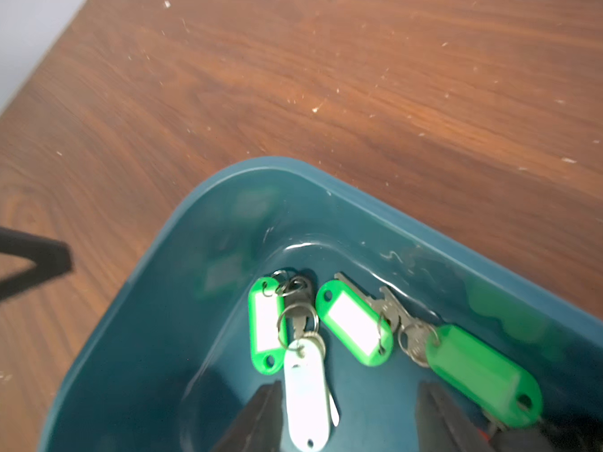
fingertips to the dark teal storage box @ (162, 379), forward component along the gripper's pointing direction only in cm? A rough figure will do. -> 4 centimetres
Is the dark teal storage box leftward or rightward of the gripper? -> Left
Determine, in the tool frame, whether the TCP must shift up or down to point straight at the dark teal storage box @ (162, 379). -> Down
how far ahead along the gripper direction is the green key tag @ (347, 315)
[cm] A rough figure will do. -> 6 centimetres
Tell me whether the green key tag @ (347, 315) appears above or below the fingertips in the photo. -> Above
